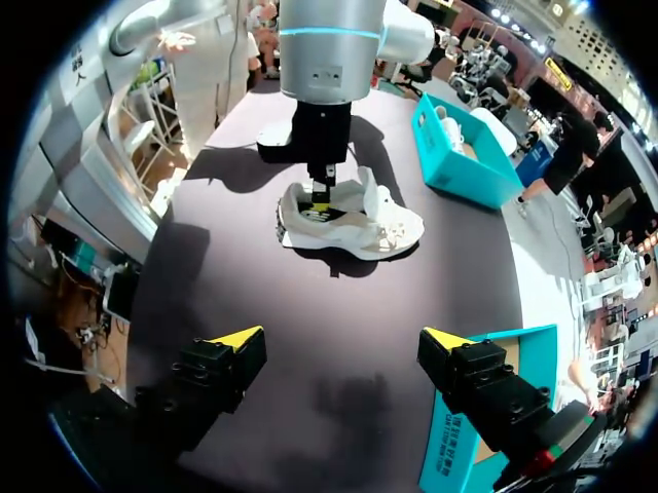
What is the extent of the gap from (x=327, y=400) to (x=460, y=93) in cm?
511.4

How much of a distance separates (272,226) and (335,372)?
0.986 feet

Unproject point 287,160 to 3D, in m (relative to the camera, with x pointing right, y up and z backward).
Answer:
(-0.068, 0.110, -0.238)

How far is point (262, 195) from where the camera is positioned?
0.44 meters

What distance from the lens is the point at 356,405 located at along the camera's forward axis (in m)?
0.31

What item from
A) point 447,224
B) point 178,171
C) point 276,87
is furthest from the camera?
point 178,171

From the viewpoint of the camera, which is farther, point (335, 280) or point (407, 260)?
point (407, 260)

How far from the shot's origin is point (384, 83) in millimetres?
1698

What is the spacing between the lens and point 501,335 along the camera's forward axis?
265mm

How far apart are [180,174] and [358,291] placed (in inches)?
66.31

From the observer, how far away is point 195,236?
14.68 inches

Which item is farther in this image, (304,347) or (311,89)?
(304,347)

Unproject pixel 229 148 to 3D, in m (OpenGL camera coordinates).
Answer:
(-0.311, 0.284, -0.484)

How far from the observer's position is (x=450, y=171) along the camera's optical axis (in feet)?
1.60

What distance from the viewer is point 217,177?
439 millimetres

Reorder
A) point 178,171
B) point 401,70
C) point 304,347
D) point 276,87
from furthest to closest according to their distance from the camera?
point 401,70 > point 178,171 > point 276,87 > point 304,347

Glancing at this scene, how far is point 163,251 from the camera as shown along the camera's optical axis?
34.3 centimetres

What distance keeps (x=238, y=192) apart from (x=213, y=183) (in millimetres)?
78

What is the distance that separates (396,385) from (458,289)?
9.99 inches

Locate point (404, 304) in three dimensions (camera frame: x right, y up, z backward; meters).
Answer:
(0.119, -0.102, -0.405)

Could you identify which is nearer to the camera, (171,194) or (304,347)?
(304,347)

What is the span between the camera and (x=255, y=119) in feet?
1.80

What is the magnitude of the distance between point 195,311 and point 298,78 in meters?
0.39
